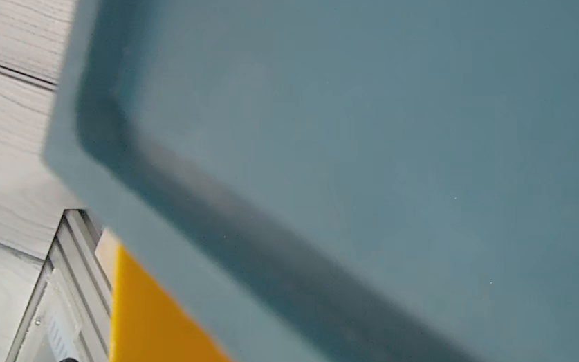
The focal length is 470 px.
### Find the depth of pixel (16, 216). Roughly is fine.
~22 inches

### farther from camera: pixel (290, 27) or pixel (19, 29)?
Pixel (19, 29)

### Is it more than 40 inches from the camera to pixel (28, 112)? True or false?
False

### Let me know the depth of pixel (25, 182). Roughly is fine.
~22 inches

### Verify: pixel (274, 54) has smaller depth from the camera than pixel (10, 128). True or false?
True

